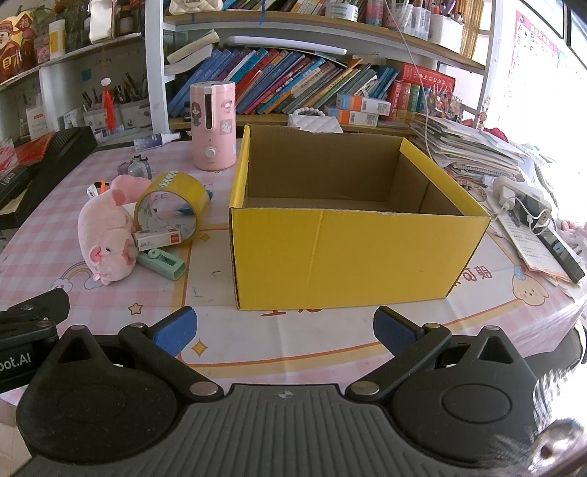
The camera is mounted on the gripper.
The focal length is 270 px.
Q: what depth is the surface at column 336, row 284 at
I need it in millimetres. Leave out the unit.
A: 251
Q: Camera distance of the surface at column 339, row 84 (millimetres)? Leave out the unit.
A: 660
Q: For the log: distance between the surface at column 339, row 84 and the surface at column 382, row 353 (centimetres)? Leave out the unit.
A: 69.7
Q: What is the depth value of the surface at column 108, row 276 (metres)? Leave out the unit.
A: 0.253
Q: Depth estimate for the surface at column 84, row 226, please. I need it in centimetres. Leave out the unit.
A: 24.9
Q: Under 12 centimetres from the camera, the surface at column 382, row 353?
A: No.
